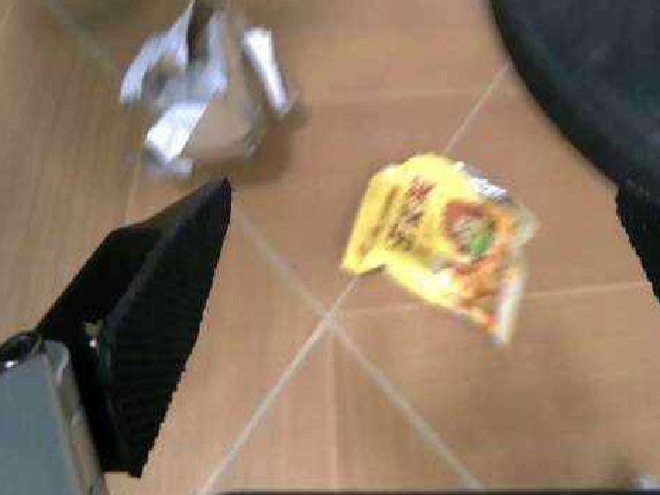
How far from the camera would you say the yellow wrapper is in centimetres? Number only. -> 34.0
I'm curious how wide the yellow wrapper is. Measure in centimetres. Number only. -> 12.8
How much distance separates the camera from the crumpled paper ball in centimetres? Number only. -> 30.3
